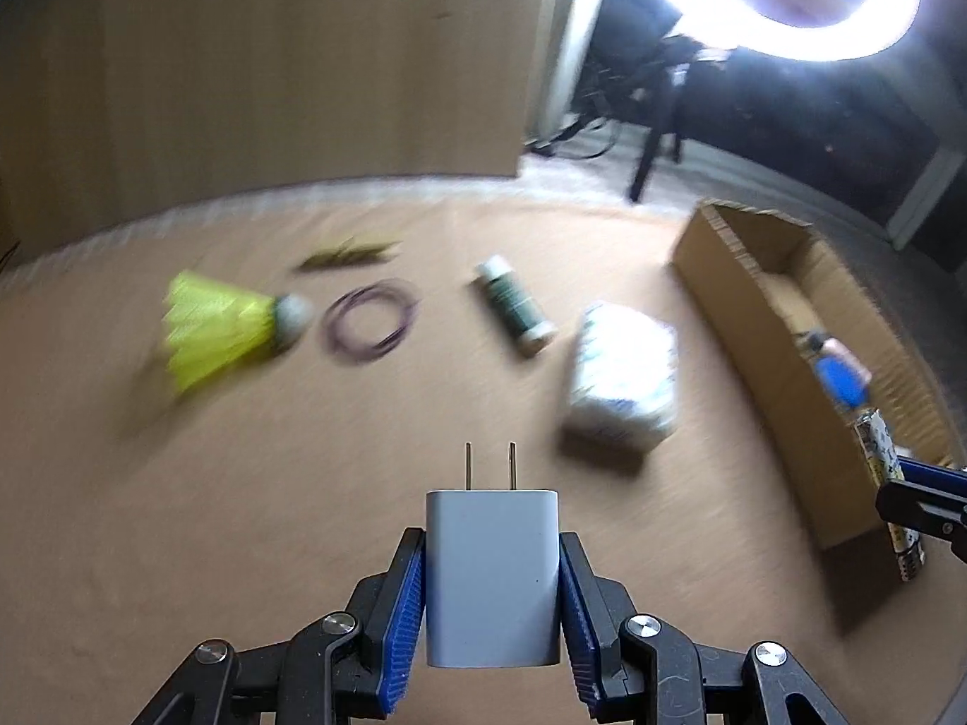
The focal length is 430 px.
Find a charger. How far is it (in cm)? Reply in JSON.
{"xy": [490, 543], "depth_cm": 10.5}
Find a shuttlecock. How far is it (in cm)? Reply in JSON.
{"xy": [215, 322], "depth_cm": 17.8}
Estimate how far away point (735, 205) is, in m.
0.275
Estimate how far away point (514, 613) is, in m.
0.098
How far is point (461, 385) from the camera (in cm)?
22.8
